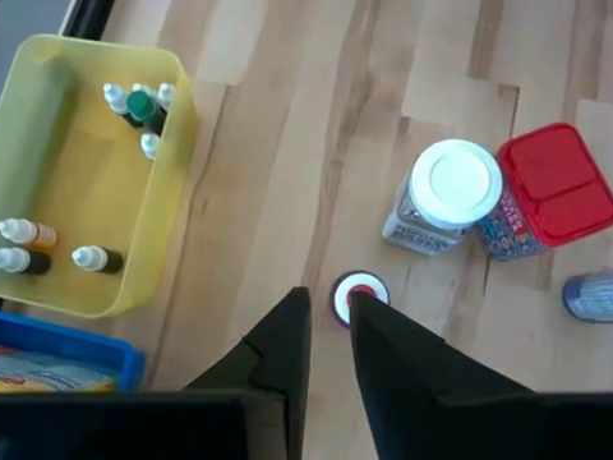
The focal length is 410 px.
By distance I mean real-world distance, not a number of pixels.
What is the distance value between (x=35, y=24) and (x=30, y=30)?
0.03m

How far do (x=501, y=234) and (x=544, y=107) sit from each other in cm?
12.2

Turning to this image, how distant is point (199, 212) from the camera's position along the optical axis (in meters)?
0.33

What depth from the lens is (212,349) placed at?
30.5cm

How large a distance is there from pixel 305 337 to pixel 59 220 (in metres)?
0.32

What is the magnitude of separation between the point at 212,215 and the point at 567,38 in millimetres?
319

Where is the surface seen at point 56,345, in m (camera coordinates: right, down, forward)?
(-0.184, 0.085, 0.294)

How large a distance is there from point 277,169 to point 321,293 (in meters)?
0.10

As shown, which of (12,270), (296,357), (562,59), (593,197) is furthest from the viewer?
(562,59)

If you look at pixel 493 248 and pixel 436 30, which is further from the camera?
pixel 436 30

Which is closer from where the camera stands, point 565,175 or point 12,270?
point 565,175

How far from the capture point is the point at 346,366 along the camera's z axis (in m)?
0.30

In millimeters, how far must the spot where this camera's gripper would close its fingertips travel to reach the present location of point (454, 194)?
125

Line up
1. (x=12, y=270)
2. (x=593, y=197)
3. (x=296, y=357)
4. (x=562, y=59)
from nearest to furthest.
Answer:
(x=296, y=357) → (x=593, y=197) → (x=12, y=270) → (x=562, y=59)

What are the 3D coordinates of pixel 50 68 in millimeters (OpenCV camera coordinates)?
(-199, -125, 312)

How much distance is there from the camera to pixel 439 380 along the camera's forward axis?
62 millimetres

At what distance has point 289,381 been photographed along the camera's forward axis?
6.2cm

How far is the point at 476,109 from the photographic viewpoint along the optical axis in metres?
0.33

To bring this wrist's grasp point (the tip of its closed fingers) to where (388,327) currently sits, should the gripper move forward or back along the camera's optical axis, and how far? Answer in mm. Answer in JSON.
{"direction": "back", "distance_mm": 28}

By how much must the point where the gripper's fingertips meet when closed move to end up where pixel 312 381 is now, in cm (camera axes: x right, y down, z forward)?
(-0.2, 8.9, 18.7)

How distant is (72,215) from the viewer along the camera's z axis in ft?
1.08

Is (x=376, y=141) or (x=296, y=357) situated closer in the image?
(x=296, y=357)

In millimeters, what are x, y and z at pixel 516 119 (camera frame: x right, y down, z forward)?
(164, -86, 328)

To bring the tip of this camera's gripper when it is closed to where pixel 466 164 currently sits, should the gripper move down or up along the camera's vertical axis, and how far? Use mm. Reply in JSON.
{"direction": "up", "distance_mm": 53}

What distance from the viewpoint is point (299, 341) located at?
75 millimetres

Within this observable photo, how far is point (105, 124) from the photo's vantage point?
0.34 metres

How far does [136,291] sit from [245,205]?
0.343ft
